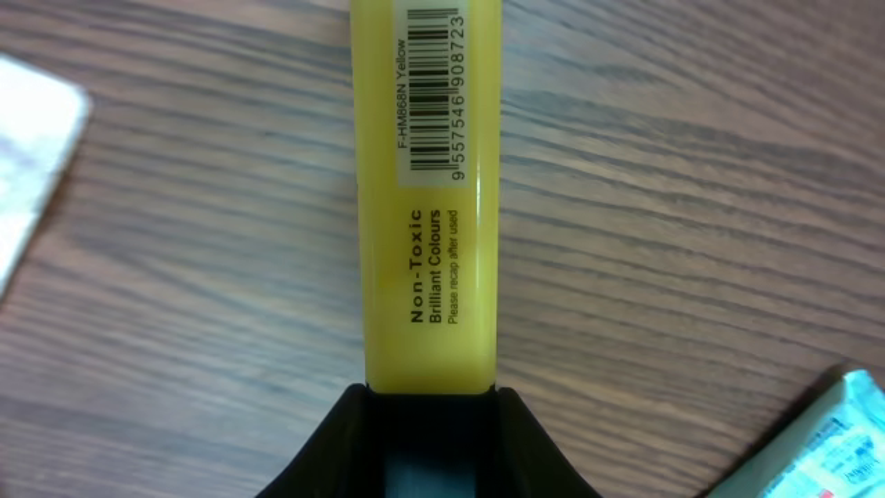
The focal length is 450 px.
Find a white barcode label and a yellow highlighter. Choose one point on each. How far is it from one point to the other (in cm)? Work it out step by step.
White barcode label: pixel (429, 85), depth ≈ 7.2 cm
Yellow highlighter: pixel (425, 435), depth ≈ 8.3 cm
Gap across the image ≈ 6.1 cm
Depth gap = 8.3 − 7.2 = 1.1 cm
Distance = √(gap across the image² + depth gap²) = √(6.1² + 1.1²) = 6.2 cm
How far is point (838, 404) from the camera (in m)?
0.18
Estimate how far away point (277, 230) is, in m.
0.16
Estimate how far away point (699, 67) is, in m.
0.15
